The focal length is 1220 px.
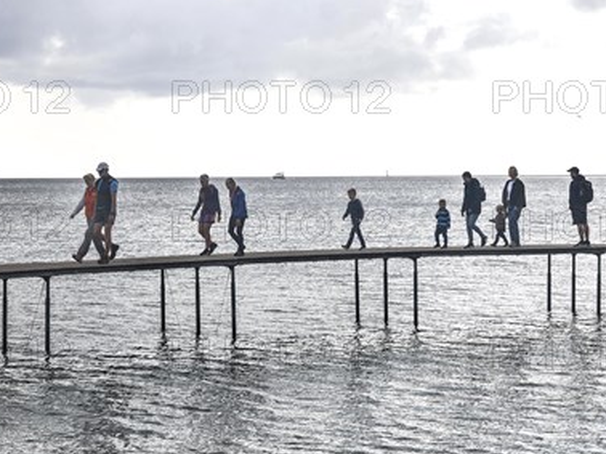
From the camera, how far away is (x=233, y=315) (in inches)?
1461

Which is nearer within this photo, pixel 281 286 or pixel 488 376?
pixel 488 376

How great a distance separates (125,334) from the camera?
126ft

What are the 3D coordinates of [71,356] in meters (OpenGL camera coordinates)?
(-6.29, -3.52, -33.45)

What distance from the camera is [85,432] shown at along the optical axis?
23.5m

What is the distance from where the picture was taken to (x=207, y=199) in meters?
30.1

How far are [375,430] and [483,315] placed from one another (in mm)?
21148

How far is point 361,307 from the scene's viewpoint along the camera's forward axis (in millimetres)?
46801

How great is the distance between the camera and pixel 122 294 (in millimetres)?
51597

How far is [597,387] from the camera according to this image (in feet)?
91.8

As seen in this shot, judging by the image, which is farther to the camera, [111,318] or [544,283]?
[544,283]

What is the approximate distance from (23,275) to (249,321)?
12140 millimetres

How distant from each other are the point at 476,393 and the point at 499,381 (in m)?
1.90

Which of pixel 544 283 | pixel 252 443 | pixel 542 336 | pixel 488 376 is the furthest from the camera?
pixel 544 283

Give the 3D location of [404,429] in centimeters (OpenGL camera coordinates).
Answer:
(196, -389, -2364)

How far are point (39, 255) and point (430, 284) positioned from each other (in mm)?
29121

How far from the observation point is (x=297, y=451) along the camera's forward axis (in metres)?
21.9

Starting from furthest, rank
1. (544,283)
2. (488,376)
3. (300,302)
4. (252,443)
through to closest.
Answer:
(544,283), (300,302), (488,376), (252,443)

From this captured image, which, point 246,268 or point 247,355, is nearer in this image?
point 247,355

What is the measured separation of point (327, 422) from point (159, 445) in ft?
11.7

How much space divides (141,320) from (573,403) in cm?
1971

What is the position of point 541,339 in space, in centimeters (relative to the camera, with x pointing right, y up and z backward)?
(721, -340, -3698)

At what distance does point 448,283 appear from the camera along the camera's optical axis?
57855 millimetres
